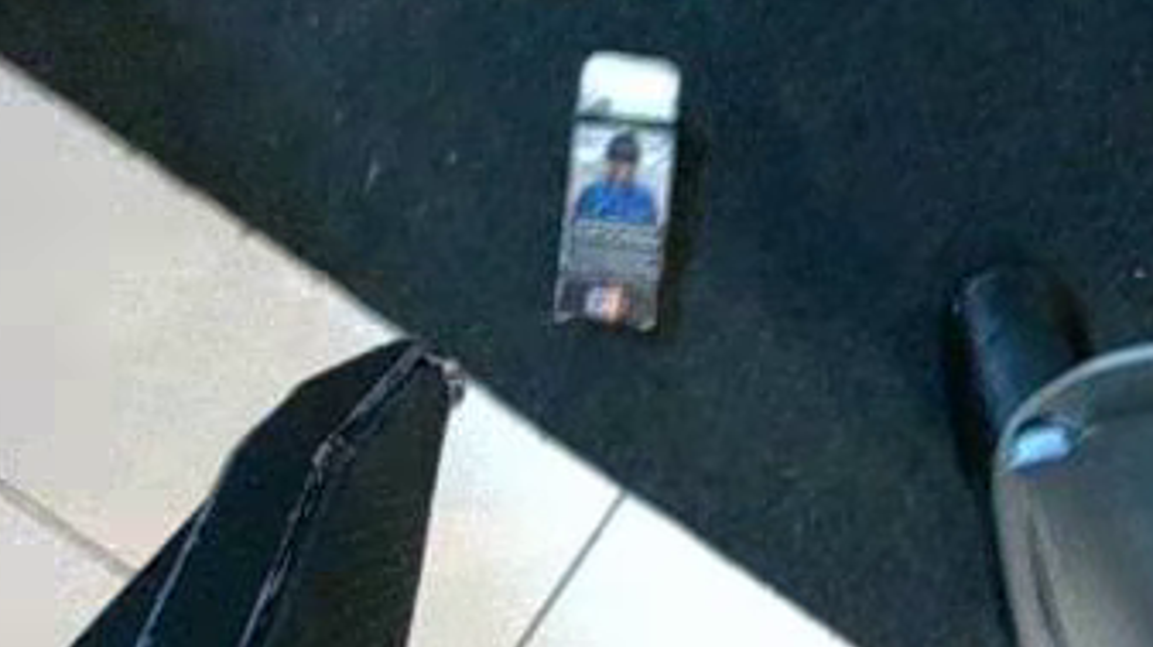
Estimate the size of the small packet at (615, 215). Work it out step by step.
True size: about 12.4 cm
Endpoints: (604, 323), (633, 57)
Size in the image = sqrt((633 - 604)^2 + (323 - 57)^2) = 268 px
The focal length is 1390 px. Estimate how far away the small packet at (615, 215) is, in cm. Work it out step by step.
Depth = focal length * true size / size in the image = 1390 * 12.4 / 268 = 64.3 cm
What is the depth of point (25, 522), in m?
0.699
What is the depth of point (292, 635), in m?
0.075
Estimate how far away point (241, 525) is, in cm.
7.9
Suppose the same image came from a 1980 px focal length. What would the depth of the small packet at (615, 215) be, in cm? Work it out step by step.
Depth = focal length * true size / size in the image = 1980 * 12.4 / 268 = 91.6 cm
